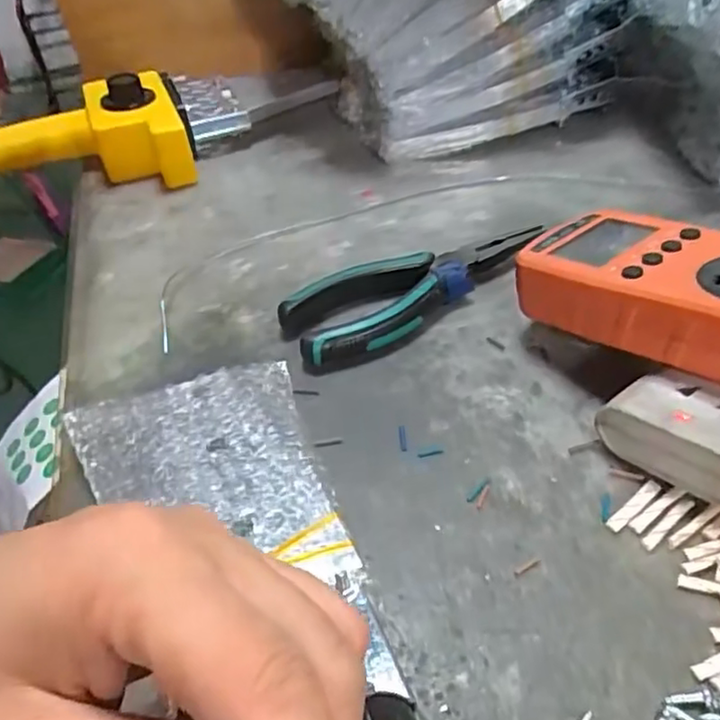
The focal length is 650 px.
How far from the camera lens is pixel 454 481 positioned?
0.267 metres

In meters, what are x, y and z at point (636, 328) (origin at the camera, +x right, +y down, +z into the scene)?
(0.114, -0.013, 0.267)

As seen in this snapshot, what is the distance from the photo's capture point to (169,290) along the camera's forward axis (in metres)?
0.378

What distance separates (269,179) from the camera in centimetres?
47.2

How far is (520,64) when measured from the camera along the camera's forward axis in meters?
0.446

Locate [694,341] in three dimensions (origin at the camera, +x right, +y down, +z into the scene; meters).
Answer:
(0.128, -0.007, 0.248)

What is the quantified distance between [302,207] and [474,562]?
0.894 ft

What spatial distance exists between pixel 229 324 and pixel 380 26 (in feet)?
0.735

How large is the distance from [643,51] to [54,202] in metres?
1.798

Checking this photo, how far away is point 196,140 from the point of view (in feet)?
1.632

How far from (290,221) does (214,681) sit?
1.120 ft

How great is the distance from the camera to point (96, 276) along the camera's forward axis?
15.57 inches

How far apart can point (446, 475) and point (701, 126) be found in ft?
1.074

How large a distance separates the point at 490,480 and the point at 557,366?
7.9cm

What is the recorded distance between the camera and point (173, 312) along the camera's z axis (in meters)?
0.363

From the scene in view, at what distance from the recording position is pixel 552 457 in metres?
0.271

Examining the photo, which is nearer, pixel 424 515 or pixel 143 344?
pixel 424 515

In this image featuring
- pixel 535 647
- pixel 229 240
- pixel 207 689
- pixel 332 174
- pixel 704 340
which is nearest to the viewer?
pixel 207 689

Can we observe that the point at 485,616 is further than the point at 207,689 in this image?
Yes

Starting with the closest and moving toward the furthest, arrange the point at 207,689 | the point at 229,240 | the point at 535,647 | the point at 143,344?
the point at 207,689
the point at 535,647
the point at 143,344
the point at 229,240

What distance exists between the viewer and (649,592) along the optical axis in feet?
0.742

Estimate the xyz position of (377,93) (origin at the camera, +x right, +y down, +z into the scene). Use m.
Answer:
(0.012, -0.185, 0.454)

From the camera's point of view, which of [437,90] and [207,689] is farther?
[437,90]
